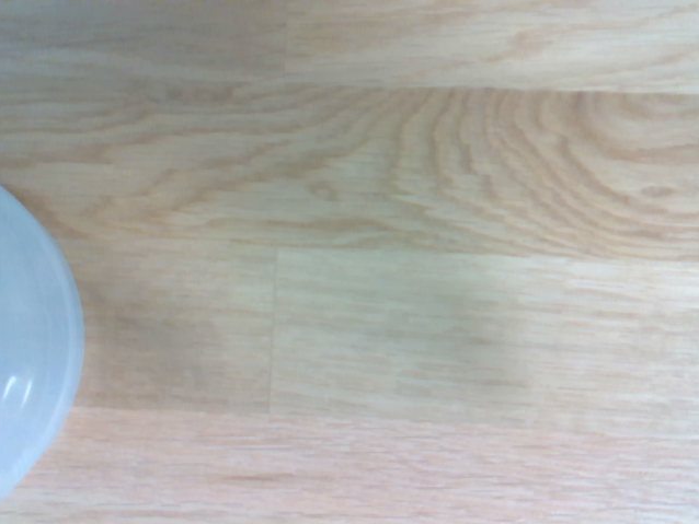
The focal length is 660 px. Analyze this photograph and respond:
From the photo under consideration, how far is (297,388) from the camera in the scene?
0.689 ft

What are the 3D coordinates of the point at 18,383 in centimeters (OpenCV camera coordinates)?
(-10.3, 3.8, 20.9)

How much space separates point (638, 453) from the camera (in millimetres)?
205

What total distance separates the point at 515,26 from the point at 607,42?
29mm

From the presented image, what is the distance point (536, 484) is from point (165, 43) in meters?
0.182

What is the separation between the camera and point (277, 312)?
0.211 m

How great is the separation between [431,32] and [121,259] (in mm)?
124

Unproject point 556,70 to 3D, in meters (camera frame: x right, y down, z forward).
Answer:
(0.065, -0.061, 0.211)

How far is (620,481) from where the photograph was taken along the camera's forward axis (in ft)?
0.670

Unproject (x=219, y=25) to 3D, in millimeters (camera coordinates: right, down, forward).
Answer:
(-42, -77, 218)

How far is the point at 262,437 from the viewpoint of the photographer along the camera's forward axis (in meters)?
0.210

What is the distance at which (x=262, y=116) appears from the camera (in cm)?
21.6

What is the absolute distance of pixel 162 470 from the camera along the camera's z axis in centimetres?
20.9

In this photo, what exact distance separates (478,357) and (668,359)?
58mm

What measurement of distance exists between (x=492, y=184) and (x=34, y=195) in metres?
0.146

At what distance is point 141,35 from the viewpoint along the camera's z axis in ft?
0.716

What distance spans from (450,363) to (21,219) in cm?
14.3

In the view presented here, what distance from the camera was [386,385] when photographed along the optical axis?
208 mm
